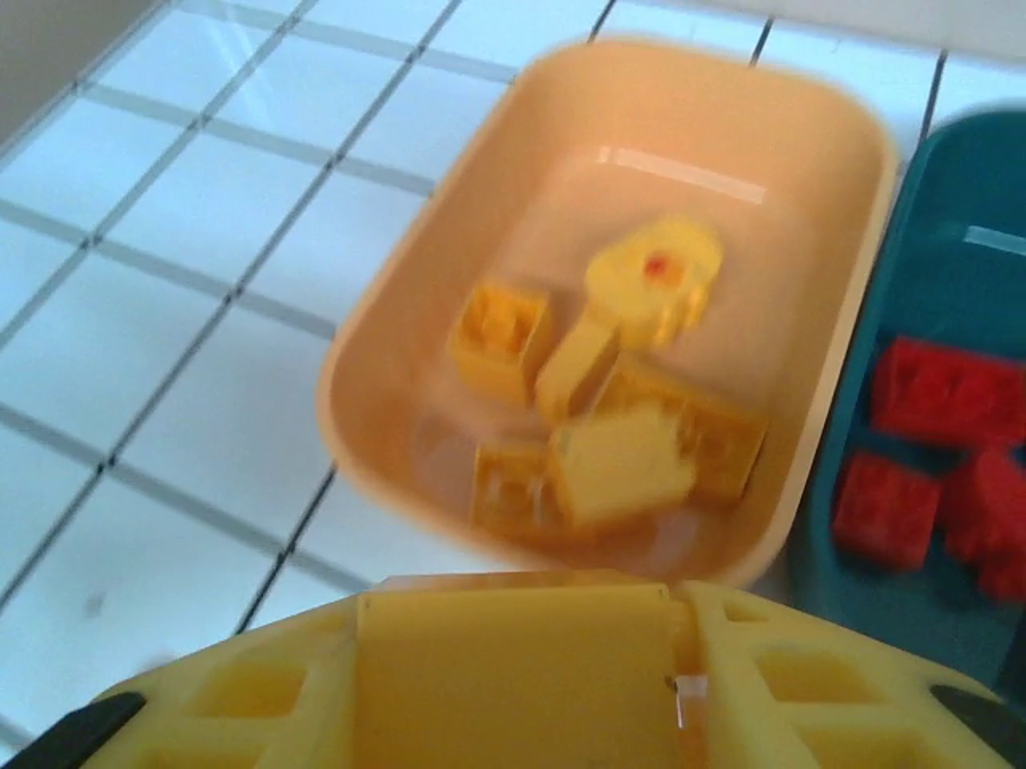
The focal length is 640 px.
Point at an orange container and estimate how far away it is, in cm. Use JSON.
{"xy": [618, 135], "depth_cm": 32.6}
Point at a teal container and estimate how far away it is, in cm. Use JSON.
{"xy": [949, 279], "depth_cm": 29.0}
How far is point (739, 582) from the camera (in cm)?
17.9
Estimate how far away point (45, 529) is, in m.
0.272
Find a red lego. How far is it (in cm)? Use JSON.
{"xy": [949, 396], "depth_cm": 24.4}
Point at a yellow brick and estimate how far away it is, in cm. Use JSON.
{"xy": [618, 468], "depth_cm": 20.5}
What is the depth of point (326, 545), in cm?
26.0
